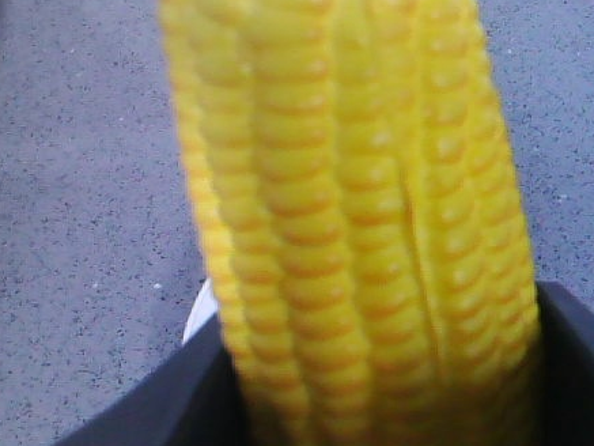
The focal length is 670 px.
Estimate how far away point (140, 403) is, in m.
0.082
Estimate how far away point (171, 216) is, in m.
0.439
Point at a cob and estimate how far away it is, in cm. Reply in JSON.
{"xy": [347, 154], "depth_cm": 8.3}
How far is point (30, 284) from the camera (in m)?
0.428
